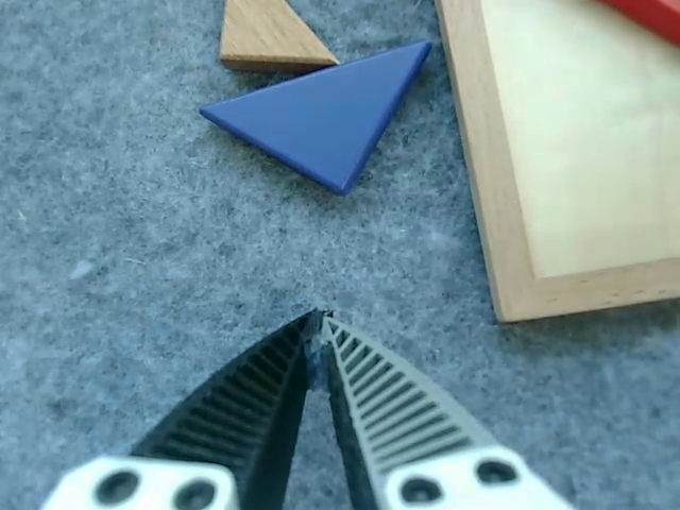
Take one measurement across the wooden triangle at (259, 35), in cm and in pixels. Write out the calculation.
True span ≈ 2.7 cm
Endpoints: (221, 34), (318, 37)
Span in pixels = √((318 - 221)² + (37 - 34)²) = 97 px
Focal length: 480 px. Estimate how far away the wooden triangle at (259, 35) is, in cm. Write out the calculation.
Distance from the camera = focal length × true span / span in pixels = 480 × 2.7 / 97 = 13.4 cm
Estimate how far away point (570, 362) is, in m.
0.125
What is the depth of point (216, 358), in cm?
13.6
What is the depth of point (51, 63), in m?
0.147
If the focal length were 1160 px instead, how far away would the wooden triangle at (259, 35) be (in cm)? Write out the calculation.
Distance from the camera = focal length × true span / span in pixels = 1160 × 2.7 / 97 = 32.3 cm
